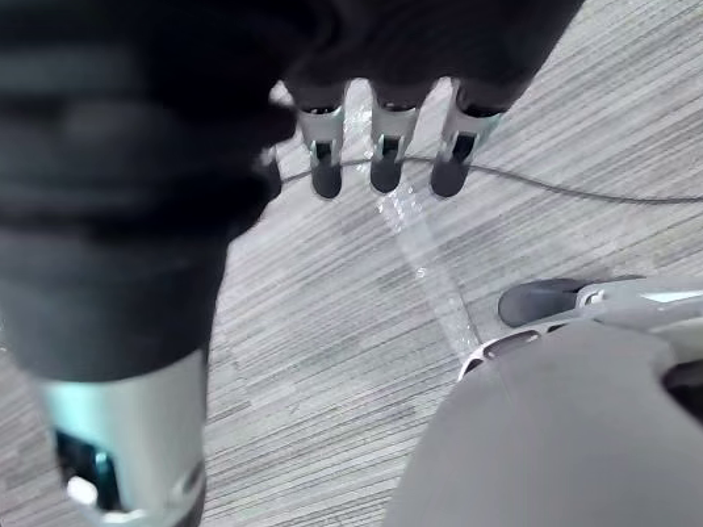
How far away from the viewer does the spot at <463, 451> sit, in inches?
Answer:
About 5.5 in.
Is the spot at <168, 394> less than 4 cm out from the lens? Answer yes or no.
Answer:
No
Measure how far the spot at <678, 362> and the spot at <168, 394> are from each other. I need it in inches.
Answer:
It's about 6.4 in.
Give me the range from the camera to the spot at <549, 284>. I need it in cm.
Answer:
That's 53.3 cm.
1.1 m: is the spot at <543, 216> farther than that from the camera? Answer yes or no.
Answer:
No
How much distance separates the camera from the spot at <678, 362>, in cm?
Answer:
14.4 cm.
